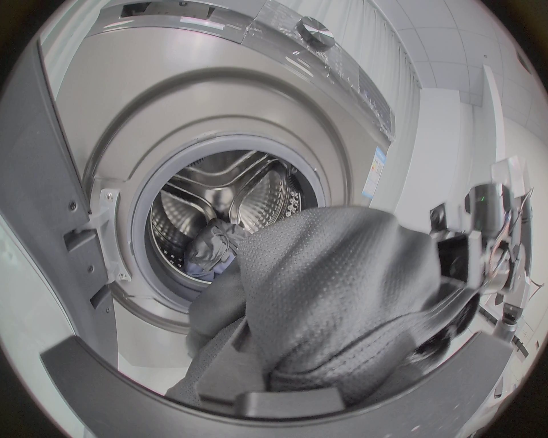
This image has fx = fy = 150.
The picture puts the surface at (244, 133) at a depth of 15.5 centimeters.
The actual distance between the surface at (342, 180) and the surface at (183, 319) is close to 39.9 centimeters.
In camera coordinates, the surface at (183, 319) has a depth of 22.2 centimeters.
